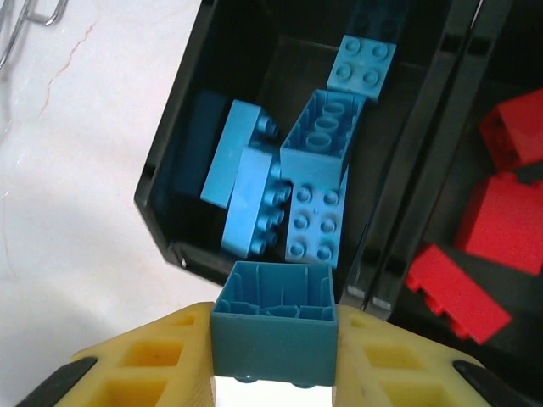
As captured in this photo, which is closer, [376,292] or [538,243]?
[376,292]

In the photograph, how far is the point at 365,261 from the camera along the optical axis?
133 millimetres

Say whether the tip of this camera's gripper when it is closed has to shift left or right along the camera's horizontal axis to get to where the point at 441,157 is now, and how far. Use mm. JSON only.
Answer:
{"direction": "right", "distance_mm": 64}

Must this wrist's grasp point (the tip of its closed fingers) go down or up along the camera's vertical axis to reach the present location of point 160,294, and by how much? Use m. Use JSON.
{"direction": "down", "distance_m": 0.035}

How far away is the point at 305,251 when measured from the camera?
0.639ft

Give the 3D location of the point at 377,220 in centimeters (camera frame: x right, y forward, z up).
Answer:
(4.3, 13.3, -0.7)

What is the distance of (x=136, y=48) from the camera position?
268 mm

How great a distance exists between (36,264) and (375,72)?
30.9cm

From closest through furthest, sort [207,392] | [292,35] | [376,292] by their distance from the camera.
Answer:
[207,392] < [376,292] < [292,35]

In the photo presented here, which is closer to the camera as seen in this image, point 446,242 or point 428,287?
point 428,287

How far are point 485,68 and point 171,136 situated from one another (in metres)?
0.138

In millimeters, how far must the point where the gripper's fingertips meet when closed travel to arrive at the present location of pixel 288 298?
15

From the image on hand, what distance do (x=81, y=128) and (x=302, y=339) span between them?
0.280 meters

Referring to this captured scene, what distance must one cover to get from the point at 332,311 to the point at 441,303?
107 millimetres

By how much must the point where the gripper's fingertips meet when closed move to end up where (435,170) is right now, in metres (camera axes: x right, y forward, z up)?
(0.062, 0.033, 0.046)

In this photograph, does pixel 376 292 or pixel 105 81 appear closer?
pixel 376 292

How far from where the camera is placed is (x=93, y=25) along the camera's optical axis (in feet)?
0.926

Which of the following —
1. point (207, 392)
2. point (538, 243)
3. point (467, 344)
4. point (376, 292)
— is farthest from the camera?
point (467, 344)

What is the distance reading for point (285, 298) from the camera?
0.108 meters

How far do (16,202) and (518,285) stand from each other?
38.7 centimetres

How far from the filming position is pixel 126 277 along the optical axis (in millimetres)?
259

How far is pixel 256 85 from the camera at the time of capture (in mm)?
226

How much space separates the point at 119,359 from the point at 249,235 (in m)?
0.127

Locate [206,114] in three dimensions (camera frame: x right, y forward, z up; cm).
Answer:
(-3.5, 18.5, 5.0)

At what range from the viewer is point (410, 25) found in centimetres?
17.4

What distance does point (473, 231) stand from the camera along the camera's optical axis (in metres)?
0.161

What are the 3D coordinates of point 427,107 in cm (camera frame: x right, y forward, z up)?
(6.2, 13.0, 3.8)
